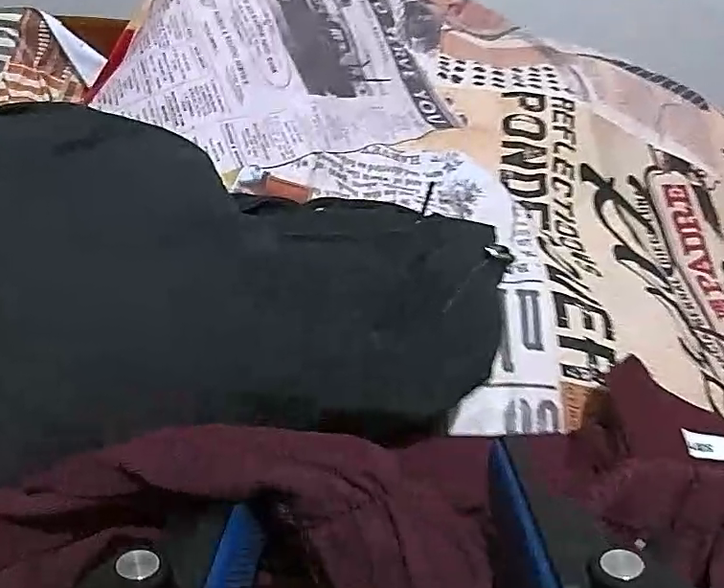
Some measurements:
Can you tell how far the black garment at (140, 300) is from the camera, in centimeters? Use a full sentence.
The z-distance from the camera to the black garment at (140, 300) is 19.7 cm.
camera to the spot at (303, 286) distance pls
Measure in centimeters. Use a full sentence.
The spot at (303, 286) appears at a camera distance of 20.3 cm.
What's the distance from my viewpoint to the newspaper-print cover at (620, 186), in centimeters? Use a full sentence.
The z-distance from the camera to the newspaper-print cover at (620, 186) is 51.4 cm.
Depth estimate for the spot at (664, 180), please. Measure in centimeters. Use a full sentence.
In camera coordinates, the spot at (664, 180) has a depth of 53.2 cm.
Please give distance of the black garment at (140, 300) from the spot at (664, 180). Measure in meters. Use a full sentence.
The distance separating the black garment at (140, 300) and the spot at (664, 180) is roughly 0.522 m.
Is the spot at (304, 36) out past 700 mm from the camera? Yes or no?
no
